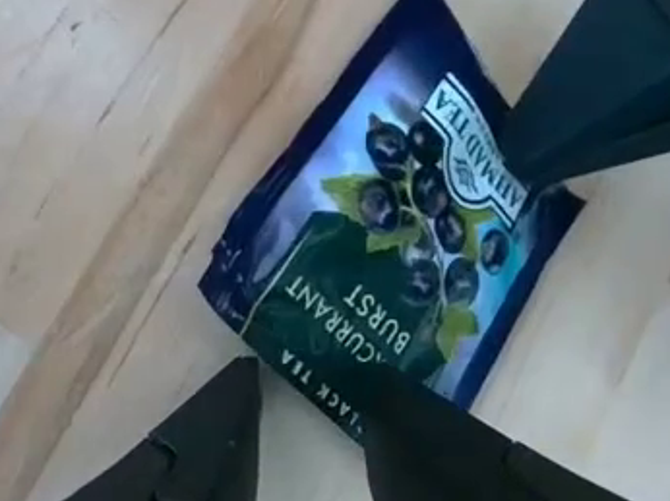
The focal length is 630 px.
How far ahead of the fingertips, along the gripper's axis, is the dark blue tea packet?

Around 0.016 m forward.

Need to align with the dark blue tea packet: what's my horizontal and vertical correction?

It needs 0.013 m to the right and 0.023 m up.

